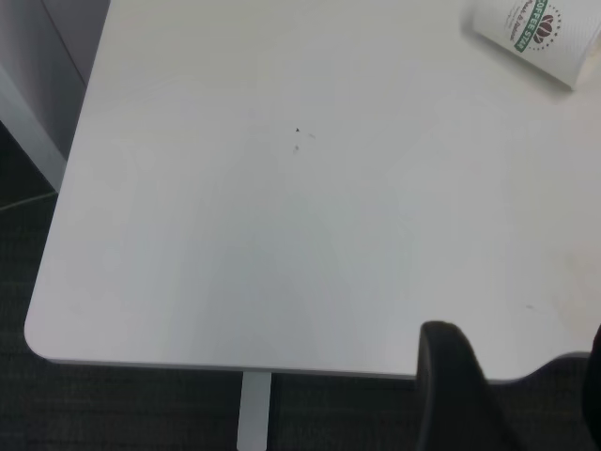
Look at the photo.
What's the camera's distance to the surface at (172, 215)? Answer in cm. Number only.
=> 53.7
Along the viewing direction, how far away is the surface at (231, 281)? Answer in cm. Number only.
=> 50.6
Report the depth value at the surface at (524, 59). Answer in cm. Number only.
=> 60.7
distance from camera to the surface at (386, 323)? Answer in cm. Number only.
=> 48.6
Find which of the surface at (319, 223) and the surface at (255, 431) lies farther from the camera.
=> surface at (255, 431)
